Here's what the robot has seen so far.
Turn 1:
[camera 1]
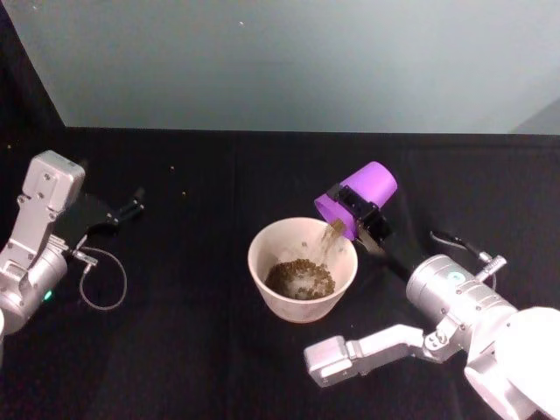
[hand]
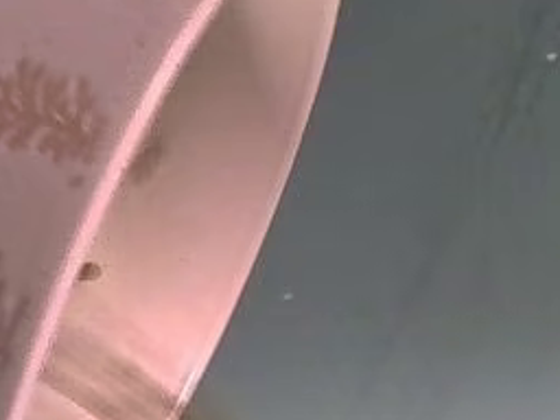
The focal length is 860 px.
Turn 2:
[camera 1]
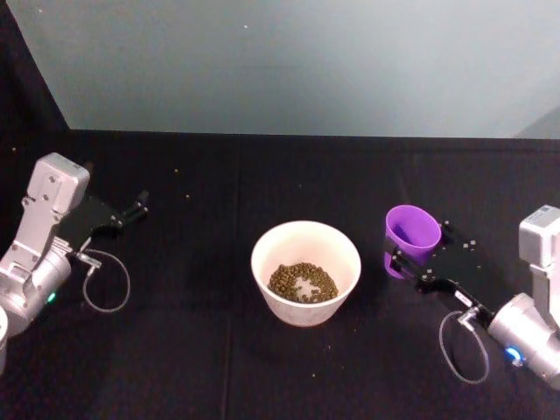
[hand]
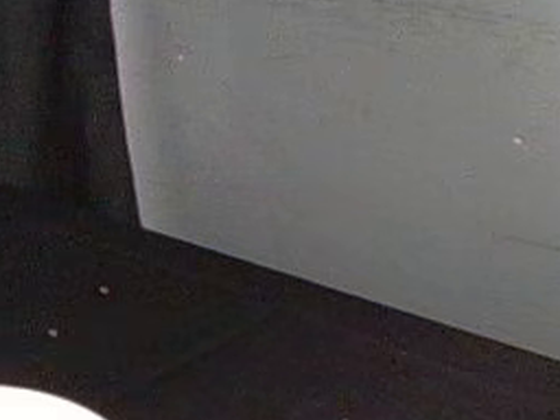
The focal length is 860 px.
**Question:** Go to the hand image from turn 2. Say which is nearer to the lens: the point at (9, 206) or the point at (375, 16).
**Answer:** The point at (9, 206).

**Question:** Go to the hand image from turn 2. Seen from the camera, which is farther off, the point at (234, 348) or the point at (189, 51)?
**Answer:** The point at (189, 51).

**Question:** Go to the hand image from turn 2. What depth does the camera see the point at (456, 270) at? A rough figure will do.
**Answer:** 0.84m.

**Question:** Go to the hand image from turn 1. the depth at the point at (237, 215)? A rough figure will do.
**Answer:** 0.21m.

